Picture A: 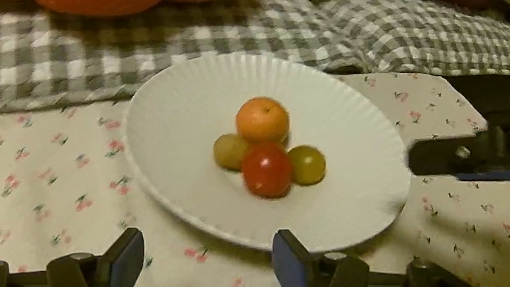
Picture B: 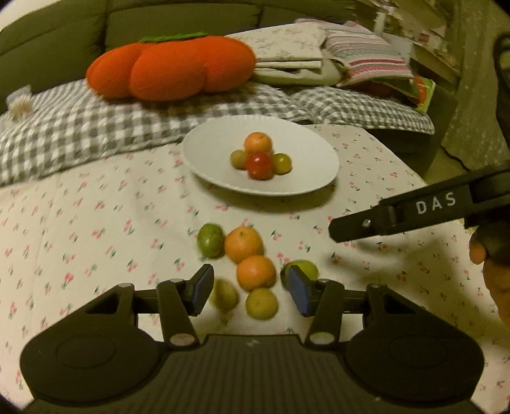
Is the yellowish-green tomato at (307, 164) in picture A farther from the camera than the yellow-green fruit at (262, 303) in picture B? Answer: yes
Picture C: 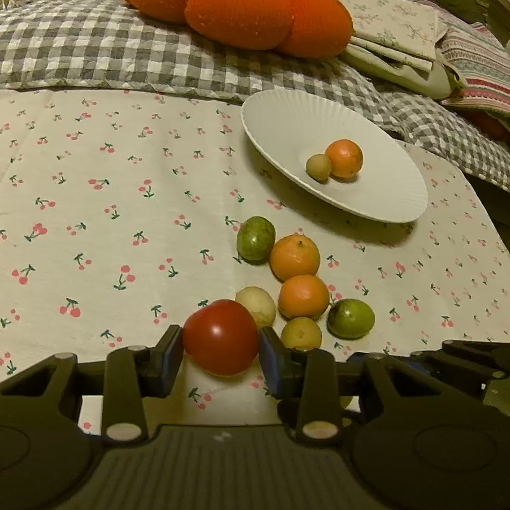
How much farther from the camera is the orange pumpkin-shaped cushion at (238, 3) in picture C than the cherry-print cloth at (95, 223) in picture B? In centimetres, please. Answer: 6.3 centimeters
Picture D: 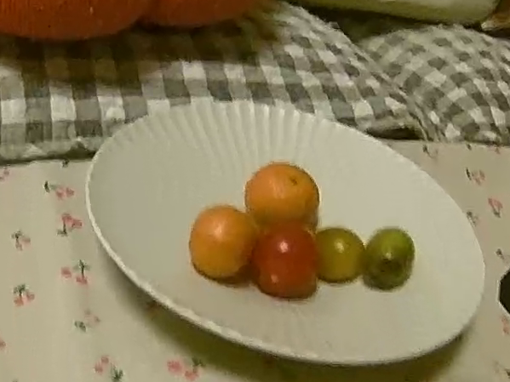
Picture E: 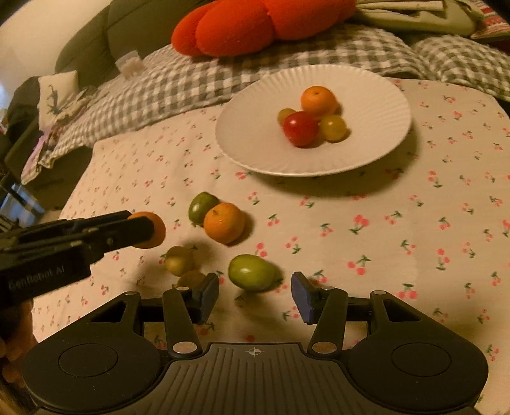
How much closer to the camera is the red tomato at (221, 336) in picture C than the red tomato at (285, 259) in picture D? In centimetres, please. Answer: 16.3 centimeters
